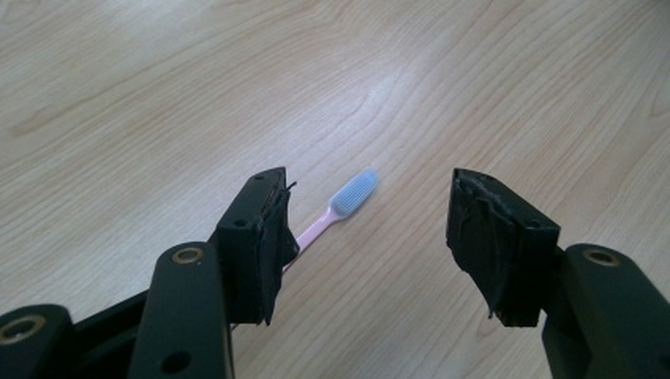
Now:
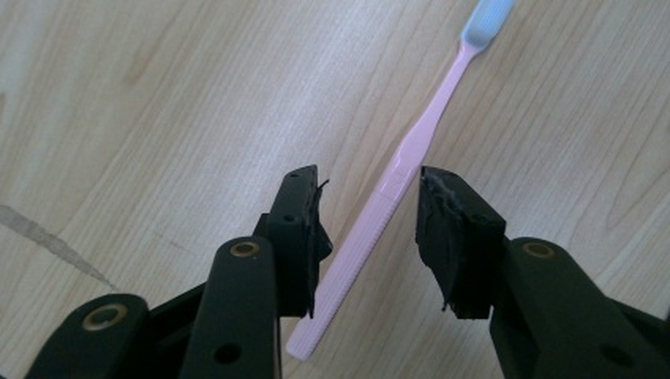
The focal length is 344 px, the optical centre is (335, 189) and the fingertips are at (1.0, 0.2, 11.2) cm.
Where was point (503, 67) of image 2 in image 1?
[357, 238]
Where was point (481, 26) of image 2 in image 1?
[345, 198]
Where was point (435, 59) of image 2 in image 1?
[304, 212]
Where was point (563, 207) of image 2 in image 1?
out of view
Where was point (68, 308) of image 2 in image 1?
out of view
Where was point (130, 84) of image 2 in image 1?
[15, 135]
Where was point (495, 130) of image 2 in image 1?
[336, 290]
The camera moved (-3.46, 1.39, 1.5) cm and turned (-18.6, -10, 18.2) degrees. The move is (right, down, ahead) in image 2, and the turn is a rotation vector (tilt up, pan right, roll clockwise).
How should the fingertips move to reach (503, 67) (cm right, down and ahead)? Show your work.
Same point in image 1: (357, 238)
Lens distortion: small
With the camera's turn undone = (357, 238) rotated by (18.6, 10, -18.2) degrees = (415, 107)
Disparity in x = 415 − 503 = -88 px
Pixels from centre = 415 − 335 = 80 px
Depth = (focal length × move right − pixels from centre × move ahead) ÷ disparity = (344 × (-3.46) − 80 × 1.5) ÷ (-88) = (-1190.24 − 120) ÷ (-88) = -1310.24 ÷ (-88) = 14.9 cm
Right of the camera = (x − centre x) × depth ÷ focal length = (503 − 335) × 14.9 ÷ 344 = 7.3 cm
Down from the camera = (y − centre y) × depth ÷ focal length = (67 − 189) × 14.9 ÷ 344 = -5.3 cm
Offset = (right, down, depth) − fingertips = (7.3, -5.3, 14.9) − (1.0, 0.2, 11.2) = (6.3, -5.5, 3.7) cm
Is that point where the fingertips would close? no
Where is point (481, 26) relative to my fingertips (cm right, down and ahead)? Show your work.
Same point in image 1: (345, 198)
Lens distortion: small
With the camera's turn undone = (345, 198) rotated by (18.6, 10, -18.2) degrees = (391, 70)
Disparity in x = 391 − 481 = -90 px
Pixels from centre = 391 − 335 = 56 px
Depth = (focal length × move right − pixels from centre × move ahead) ÷ disparity = (344 × (-3.46) − 56 × 1.5) ÷ (-90) = (-1190.24 − 84) ÷ (-90) = -1274.24 ÷ (-90) = 14.2 cm
Right of the camera = (x − centre x) × depth ÷ focal length = (481 − 335) × 14.2 ÷ 344 = 6.0 cm
Down from the camera = (y − centre y) × depth ÷ focal length = (26 − 189) × 14.2 ÷ 344 = -6.7 cm
Offset = (right, down, depth) − fingertips = (6.0, -6.7, 14.2) − (1.0, 0.2, 11.2) = (5.0, -6.9, 3.0) cm
Is that point where the fingertips would close? no
